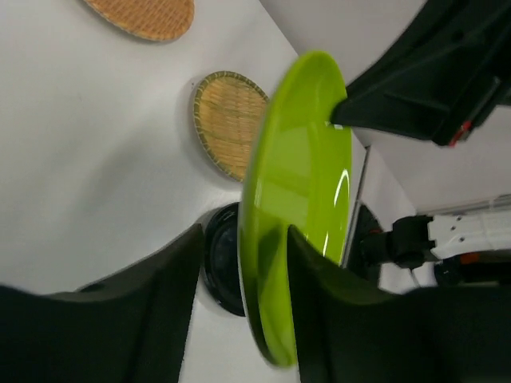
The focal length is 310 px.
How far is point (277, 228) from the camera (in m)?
0.157
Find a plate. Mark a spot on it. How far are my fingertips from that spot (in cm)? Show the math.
Where the fingertips would meet: pixel (242, 229), depth: about 14.9 cm
Plate: pixel (299, 183), depth: about 18.4 cm
Ahead = object depth - fingertip depth = 18.4 - 14.9 = 3.5 cm
Right of the fingertips: about 3.2 cm
Down from the fingertips: about -2.3 cm
Straight-line distance = sqrt(ahead^2 + right^2 + down^2) = sqrt(3.5^2 + 3.2^2 + (-2.3)^2) = 5.3 cm
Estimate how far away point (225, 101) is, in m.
0.463
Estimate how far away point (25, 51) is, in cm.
30.2
